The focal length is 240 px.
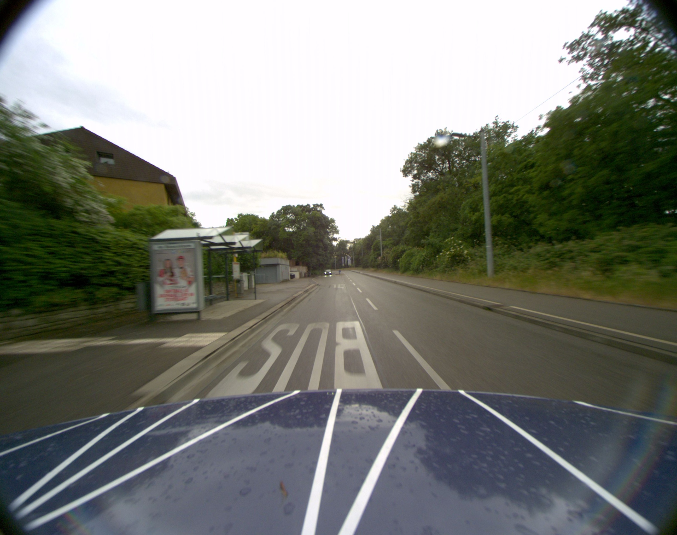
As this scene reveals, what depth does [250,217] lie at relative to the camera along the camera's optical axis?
64730 mm

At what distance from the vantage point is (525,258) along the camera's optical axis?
1330cm

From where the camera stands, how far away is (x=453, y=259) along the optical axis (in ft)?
58.7

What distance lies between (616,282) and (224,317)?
517 inches

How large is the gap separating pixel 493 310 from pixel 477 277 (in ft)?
26.2

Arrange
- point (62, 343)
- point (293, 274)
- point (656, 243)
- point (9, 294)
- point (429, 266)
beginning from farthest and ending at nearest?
point (293, 274)
point (429, 266)
point (656, 243)
point (62, 343)
point (9, 294)

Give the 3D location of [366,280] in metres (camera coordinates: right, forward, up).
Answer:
(3.01, 26.85, -1.16)

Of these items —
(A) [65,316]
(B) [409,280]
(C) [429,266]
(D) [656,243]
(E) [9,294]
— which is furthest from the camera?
(C) [429,266]

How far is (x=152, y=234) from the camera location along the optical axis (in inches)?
404

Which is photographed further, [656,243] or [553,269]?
[553,269]

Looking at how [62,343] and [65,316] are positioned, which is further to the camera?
[65,316]

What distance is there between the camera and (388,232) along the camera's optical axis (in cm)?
5926

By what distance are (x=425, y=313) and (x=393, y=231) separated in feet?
151

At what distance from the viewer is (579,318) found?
608 cm

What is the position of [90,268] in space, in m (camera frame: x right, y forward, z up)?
(-7.15, 6.81, 0.05)

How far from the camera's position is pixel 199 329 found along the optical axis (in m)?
6.20

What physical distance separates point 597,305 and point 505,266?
7.02 m

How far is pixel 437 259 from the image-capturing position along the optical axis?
883 inches

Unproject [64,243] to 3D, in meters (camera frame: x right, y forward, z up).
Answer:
(-7.14, 6.16, 0.68)

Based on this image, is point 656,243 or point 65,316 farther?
point 656,243

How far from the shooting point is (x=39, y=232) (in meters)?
5.57

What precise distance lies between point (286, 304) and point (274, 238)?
172 feet

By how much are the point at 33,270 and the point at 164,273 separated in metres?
2.46
